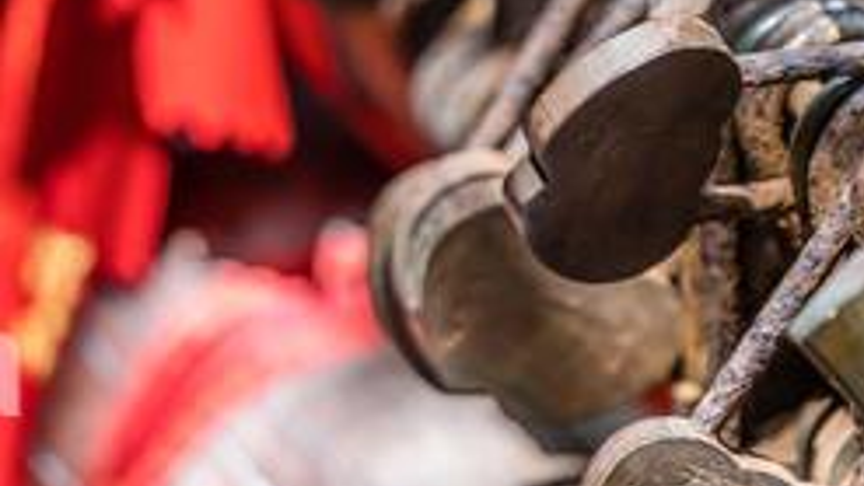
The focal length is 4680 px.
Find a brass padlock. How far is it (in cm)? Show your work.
Position in the image: (508, 302)
Endpoints: (376, 211), (645, 393)
Size in the image = sqrt((645 - 376)**2 + (393 - 211)**2) = 325 px
True size ~ 5.7 cm
Distance = focal length * true size / size in the image = 4680 * 5.7 / 325 = 82.1 cm
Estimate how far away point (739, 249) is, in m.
0.795
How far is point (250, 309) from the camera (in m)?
0.989
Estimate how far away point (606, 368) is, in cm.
83.6
